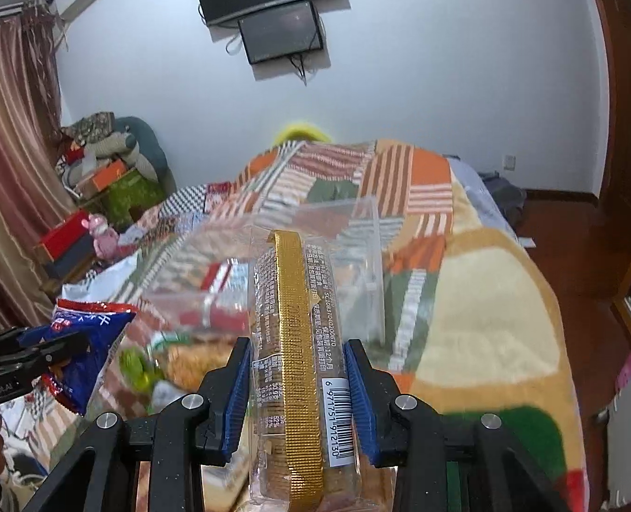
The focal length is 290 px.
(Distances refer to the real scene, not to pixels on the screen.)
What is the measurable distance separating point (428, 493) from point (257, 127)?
1719mm

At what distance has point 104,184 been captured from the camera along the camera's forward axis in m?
1.287

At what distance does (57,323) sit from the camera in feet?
0.547

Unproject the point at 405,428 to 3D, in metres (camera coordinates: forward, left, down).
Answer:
(0.067, -0.026, 0.047)

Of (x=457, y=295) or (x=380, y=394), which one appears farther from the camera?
(x=457, y=295)

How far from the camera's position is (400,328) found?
26.7cm

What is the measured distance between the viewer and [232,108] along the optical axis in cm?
146.4

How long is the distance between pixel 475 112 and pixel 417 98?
34.6cm

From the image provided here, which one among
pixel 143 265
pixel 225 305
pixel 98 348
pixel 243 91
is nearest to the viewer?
pixel 98 348

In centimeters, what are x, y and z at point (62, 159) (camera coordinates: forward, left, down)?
(138.8, 177.2, -74.2)

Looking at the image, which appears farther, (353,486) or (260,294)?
(260,294)

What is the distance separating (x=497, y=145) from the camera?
139.0cm

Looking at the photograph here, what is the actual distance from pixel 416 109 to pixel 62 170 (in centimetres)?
227.3

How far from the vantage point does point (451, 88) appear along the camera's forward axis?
125.2 cm

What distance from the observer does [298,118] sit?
1484mm

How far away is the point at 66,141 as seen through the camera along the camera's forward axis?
1389 mm

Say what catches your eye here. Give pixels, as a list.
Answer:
- gold band (299, 365)

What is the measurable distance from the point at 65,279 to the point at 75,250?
0.447 feet
